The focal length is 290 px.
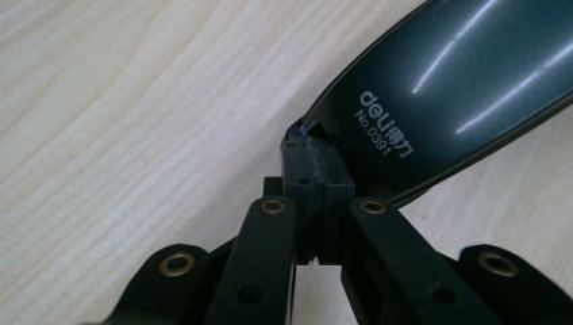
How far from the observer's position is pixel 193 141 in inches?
4.91

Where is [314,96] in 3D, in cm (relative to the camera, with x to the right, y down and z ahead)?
(1.3, -3.0, 13.4)

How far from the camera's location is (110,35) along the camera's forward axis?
0.136 meters

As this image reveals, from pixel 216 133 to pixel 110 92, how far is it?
0.168 feet

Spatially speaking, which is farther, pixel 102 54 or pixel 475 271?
pixel 102 54

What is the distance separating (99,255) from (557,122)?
8.28 inches

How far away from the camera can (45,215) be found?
0.113m

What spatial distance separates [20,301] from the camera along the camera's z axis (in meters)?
0.104

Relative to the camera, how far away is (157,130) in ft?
0.410

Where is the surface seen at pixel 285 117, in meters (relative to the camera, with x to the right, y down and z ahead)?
(0.000, -0.020, 0.131)

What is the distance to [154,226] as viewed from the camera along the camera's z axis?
114 millimetres

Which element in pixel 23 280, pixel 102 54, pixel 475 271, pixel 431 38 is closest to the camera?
pixel 475 271

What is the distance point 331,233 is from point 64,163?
11.1cm

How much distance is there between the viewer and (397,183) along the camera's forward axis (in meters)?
0.091

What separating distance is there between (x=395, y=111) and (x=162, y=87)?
9.9 centimetres

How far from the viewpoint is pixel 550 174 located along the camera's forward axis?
132 millimetres

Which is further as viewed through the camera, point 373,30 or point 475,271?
point 373,30

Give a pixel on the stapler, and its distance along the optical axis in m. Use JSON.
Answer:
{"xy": [438, 95], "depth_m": 0.083}
